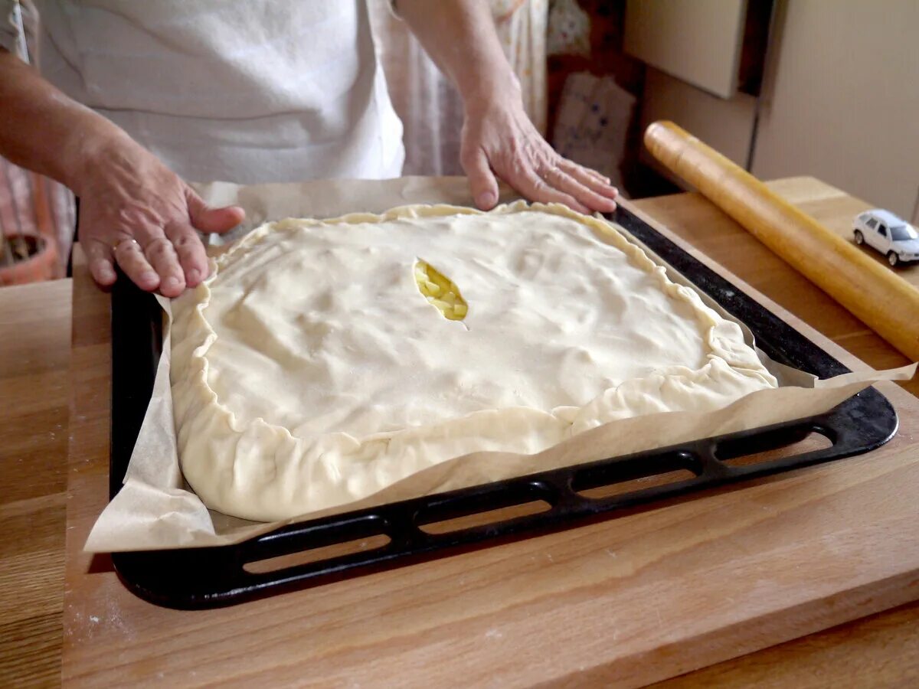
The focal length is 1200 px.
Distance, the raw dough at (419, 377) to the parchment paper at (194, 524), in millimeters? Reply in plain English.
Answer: About 167 millimeters apart.
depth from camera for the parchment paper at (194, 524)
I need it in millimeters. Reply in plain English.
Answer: Approximately 653 millimeters.
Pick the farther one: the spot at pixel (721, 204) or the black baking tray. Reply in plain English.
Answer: I think the spot at pixel (721, 204).
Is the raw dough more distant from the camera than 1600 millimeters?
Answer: no
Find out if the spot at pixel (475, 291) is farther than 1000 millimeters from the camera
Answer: no
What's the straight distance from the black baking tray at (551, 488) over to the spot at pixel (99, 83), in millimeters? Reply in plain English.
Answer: Best guess: 599 millimeters.
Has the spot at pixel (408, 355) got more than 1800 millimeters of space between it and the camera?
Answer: no
